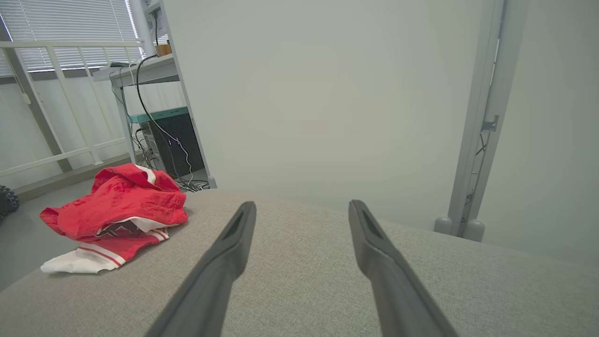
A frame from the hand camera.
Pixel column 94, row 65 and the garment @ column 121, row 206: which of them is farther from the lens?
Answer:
pixel column 94, row 65
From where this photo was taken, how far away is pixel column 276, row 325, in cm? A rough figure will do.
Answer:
24 cm
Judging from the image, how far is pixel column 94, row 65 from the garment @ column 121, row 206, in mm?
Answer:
2252 mm
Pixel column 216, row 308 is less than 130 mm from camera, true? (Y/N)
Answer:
Y
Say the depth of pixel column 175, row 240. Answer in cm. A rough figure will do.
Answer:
40 cm
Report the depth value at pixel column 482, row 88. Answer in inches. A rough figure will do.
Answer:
19 in
